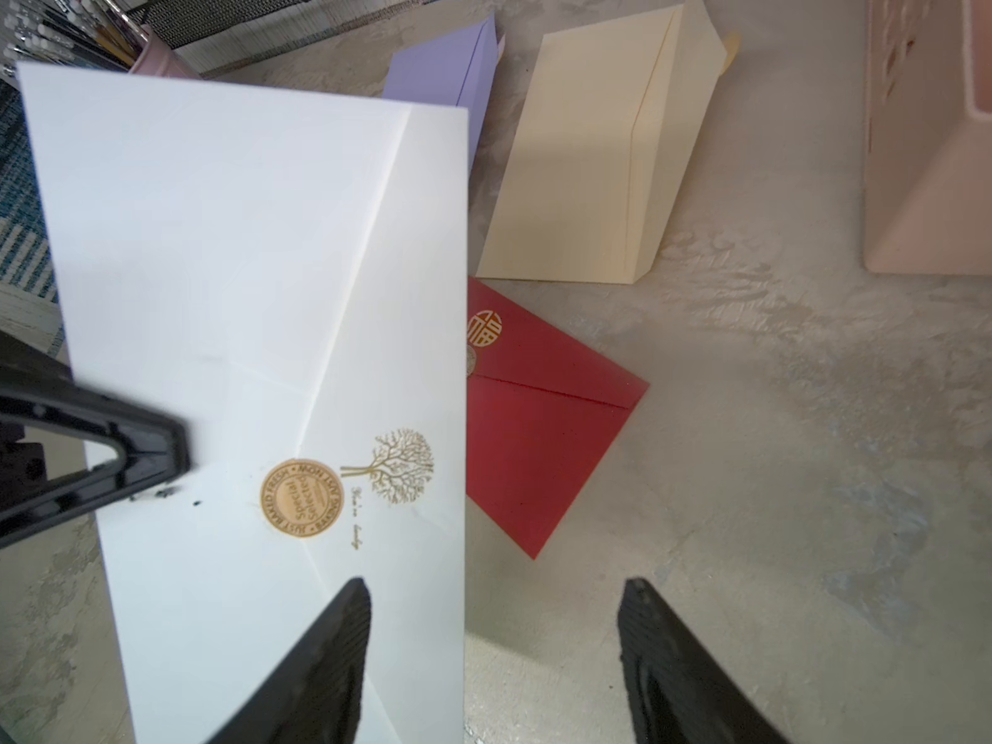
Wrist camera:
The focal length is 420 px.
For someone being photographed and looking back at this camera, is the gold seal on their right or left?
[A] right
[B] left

A

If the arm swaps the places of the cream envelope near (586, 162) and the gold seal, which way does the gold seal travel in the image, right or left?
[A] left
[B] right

B

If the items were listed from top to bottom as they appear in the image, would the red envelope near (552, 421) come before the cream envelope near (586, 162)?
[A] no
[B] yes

A

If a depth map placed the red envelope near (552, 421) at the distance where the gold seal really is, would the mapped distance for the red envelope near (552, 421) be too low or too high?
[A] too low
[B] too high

A

